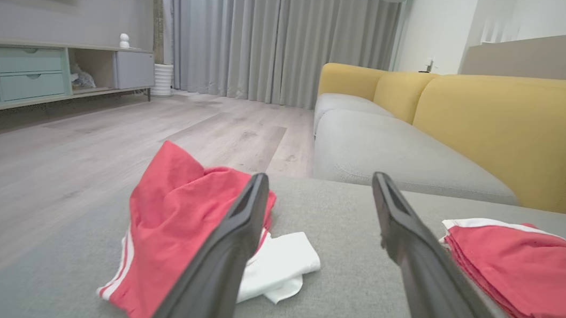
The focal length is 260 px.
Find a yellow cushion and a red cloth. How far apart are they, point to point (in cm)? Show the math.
Yellow cushion: at (561, 135), depth: about 68.1 cm
Red cloth: at (183, 198), depth: about 27.4 cm
Gap across the image: about 80.5 cm
Depth gap = 68.1 - 27.4 = 40.7 cm
Distance = sqrt(gap across the image^2 + depth gap^2) = sqrt(80.5^2 + 40.7^2) = 90.2 cm
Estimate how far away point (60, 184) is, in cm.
102.8
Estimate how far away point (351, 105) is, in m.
1.998
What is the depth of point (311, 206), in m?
0.395
